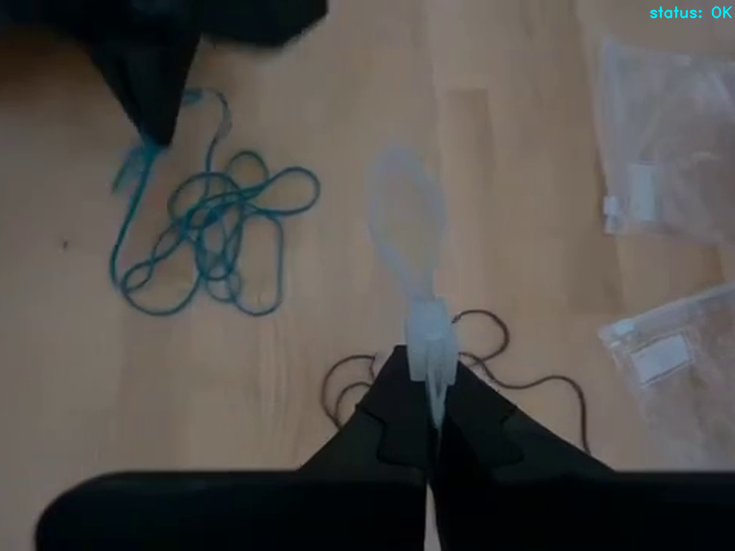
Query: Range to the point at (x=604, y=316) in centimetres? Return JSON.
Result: {"value_cm": 34.9}
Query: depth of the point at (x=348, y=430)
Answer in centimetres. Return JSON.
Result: {"value_cm": 6.9}
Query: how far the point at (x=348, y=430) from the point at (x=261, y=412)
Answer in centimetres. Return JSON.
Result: {"value_cm": 26.1}
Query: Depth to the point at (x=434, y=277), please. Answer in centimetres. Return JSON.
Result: {"value_cm": 34.3}
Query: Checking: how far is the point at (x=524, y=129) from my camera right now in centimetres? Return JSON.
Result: {"value_cm": 37.4}
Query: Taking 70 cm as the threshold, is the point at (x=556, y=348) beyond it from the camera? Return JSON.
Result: {"value": false}
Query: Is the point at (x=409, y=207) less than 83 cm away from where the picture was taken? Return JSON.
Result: {"value": true}
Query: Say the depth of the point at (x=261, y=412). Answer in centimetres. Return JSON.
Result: {"value_cm": 31.3}
